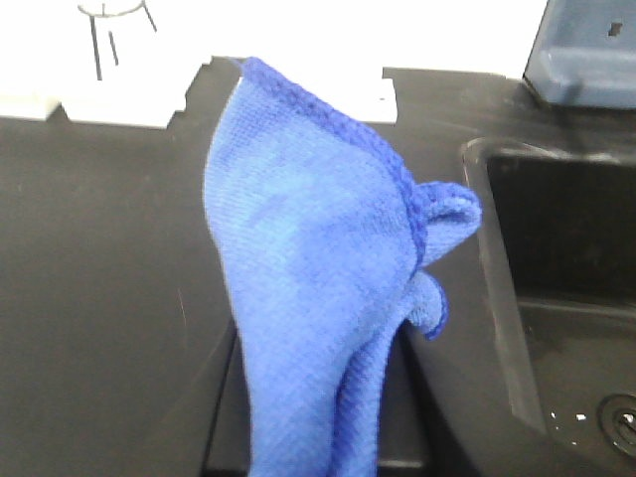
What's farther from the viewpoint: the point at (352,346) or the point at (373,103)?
The point at (373,103)
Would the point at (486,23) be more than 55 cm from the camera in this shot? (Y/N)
Y
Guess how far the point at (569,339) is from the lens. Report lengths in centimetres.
73.7 cm
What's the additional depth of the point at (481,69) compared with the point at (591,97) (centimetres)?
11.0 cm
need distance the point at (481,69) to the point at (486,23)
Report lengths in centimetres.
6.9 cm
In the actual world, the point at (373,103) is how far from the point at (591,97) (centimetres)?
28.5 cm
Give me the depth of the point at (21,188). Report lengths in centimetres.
54.1 cm
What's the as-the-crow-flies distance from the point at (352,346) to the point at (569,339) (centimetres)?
75.9 cm
